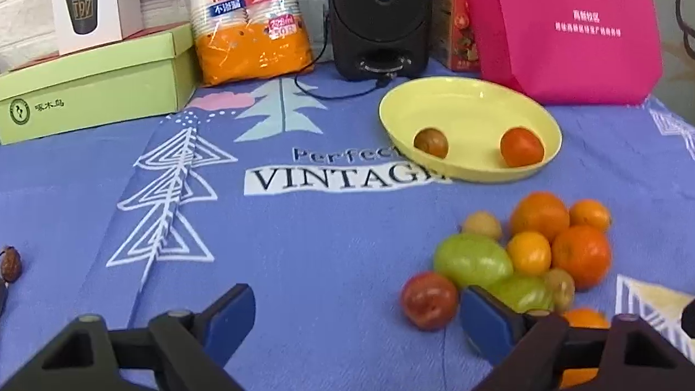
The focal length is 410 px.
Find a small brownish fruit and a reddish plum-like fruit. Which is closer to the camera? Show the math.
Small brownish fruit: at (432, 142), depth: about 34.8 cm
Reddish plum-like fruit: at (429, 300), depth: about 21.1 cm
Depths: 21.1 < 34.8
Closer to the camera: reddish plum-like fruit
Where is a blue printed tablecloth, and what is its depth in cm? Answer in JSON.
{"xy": [332, 246], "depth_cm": 27.7}
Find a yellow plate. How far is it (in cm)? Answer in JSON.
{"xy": [453, 92], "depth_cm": 46.9}
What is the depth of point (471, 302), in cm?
13.1
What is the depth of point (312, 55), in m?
0.536
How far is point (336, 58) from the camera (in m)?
0.503
